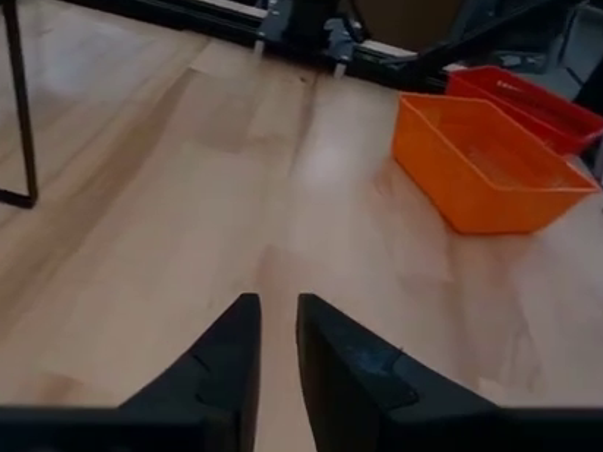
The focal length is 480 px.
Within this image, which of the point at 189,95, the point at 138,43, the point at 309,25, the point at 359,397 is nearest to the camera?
the point at 359,397

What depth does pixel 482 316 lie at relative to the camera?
0.337 m

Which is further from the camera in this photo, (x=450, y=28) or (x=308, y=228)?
(x=450, y=28)

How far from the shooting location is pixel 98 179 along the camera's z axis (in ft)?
1.085

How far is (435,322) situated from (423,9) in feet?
6.981

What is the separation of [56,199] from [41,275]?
0.071 metres

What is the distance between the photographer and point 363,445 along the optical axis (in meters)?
0.069

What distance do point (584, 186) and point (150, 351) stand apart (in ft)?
1.206

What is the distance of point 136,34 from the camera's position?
1.831ft

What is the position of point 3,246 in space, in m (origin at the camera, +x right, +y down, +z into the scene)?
(-0.175, 0.012, 0.258)

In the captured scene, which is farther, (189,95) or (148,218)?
(189,95)

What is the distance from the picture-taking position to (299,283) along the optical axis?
309 mm

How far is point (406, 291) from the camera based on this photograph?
33.4 centimetres

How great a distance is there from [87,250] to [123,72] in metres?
0.269

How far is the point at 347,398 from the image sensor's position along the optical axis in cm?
7.4

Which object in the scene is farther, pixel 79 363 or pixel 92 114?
pixel 92 114

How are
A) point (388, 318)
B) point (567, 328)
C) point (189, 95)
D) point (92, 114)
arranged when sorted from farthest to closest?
1. point (189, 95)
2. point (92, 114)
3. point (567, 328)
4. point (388, 318)

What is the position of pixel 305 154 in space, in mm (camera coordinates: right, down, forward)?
(2, -66, 440)

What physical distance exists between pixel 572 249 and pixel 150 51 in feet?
1.546

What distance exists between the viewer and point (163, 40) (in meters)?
0.566

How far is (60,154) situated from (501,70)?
517mm

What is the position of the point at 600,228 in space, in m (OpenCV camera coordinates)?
(0.283, 0.003, 0.489)

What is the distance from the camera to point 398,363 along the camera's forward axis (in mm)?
74
